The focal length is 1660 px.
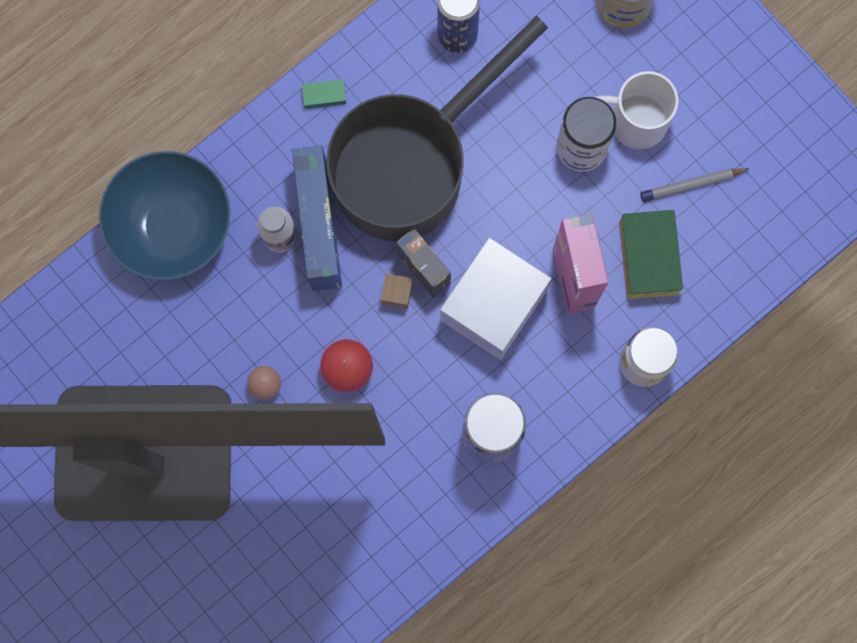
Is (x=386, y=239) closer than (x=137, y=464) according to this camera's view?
No

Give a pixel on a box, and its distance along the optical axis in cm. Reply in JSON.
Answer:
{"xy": [495, 298], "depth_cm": 203.8}

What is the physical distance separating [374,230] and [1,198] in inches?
49.49

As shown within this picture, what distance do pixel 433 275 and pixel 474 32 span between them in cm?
32.4

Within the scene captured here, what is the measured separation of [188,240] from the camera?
83.95 inches

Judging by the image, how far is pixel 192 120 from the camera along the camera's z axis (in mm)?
3121

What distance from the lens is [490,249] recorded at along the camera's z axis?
204.8 centimetres

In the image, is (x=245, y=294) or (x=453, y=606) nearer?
(x=245, y=294)

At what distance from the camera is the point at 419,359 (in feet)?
6.921

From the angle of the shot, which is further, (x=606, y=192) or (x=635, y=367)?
(x=606, y=192)

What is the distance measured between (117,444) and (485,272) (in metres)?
0.508

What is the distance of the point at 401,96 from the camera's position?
6.779ft

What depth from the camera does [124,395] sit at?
209.5cm

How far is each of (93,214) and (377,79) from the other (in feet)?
3.567

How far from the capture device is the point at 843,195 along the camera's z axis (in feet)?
7.016

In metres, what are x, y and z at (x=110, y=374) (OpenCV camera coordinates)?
(-0.403, 0.067, 2.110)

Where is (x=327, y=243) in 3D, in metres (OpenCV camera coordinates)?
(-0.124, -0.096, 2.046)

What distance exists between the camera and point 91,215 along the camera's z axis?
3094 millimetres
